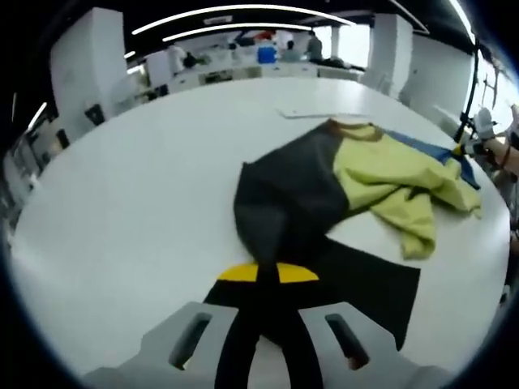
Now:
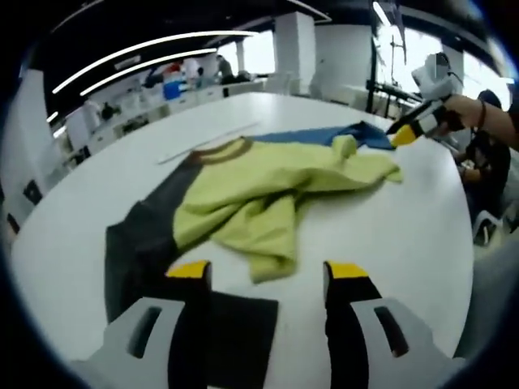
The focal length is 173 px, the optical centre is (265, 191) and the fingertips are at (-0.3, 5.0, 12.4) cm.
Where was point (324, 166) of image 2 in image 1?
[453, 181]
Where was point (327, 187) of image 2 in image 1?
[448, 199]
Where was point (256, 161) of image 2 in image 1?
[393, 153]
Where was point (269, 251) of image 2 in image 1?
[423, 234]
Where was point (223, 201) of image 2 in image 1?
[386, 178]
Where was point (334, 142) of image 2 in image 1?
[449, 162]
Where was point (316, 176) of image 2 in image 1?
[447, 187]
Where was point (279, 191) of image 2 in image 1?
[423, 187]
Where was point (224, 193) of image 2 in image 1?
[385, 171]
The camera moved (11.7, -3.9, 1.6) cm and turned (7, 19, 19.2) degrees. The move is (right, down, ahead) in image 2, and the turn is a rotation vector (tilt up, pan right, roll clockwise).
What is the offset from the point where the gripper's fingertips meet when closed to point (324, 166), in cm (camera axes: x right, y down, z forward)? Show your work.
Match in image 1: (453, 181)
Lens distortion: too large to triangulate
Estimated depth ≈ 18.4 cm
Right of the camera ≈ 6.6 cm
Down from the camera ≈ -2.7 cm
From the fingertips = (right, down, depth) − fingertips = (6.6, -2.7, 18.4) − (-0.3, 5.0, 12.4) = (6.9, -7.7, 6.0) cm
If I closed now, would that point be between the fingertips? no
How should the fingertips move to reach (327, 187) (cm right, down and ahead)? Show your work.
Match in image 1: (448, 199)
Lens distortion: too large to triangulate
Estimated depth ≈ 19.3 cm
Right of the camera ≈ 7.2 cm
Down from the camera ≈ -0.4 cm
From the fingertips = (right, down, depth) − fingertips = (7.2, -0.4, 19.3) − (-0.3, 5.0, 12.4) = (7.5, -5.4, 6.9) cm
If I closed now, would that point be between the fingertips? no
